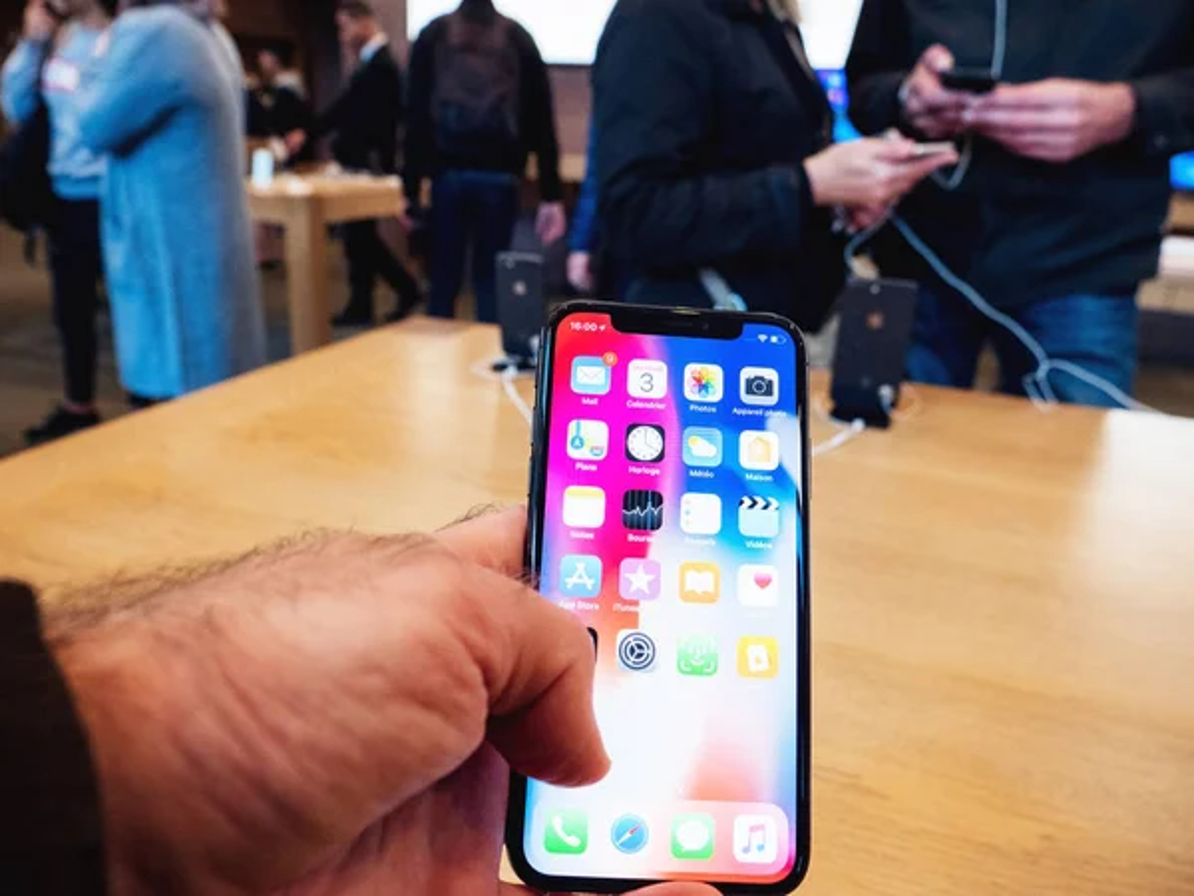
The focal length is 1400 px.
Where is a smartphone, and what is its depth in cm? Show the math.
Location: (872, 349)
Opposite edges: (860, 419), (884, 281)
Apparent size = sqrt((884 - 860)^2 + (419 - 281)^2) = 140 px
True size ≈ 14.0 cm
Depth = focal length * true size / apparent size = 1400 * 14.0 / 140 = 140.0 cm
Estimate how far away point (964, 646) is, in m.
1.072
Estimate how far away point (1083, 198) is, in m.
1.494
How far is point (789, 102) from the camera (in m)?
1.506
